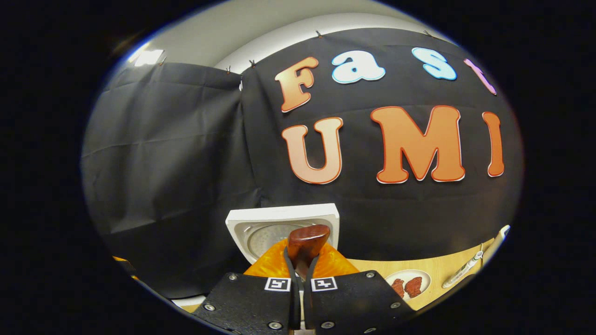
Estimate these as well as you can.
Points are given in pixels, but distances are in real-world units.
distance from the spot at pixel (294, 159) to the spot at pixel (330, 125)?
I get 0.260 metres.

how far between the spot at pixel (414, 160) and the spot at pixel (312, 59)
That's roughly 0.738 metres.

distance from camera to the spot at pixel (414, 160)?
Estimated at 0.427 metres.

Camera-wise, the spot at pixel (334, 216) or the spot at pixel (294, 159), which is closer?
The spot at pixel (334, 216) is in front.

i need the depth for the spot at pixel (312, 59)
Its depth is about 0.573 metres.

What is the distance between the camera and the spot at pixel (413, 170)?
Around 0.434 metres.

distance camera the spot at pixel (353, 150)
I'd say 0.560 metres.

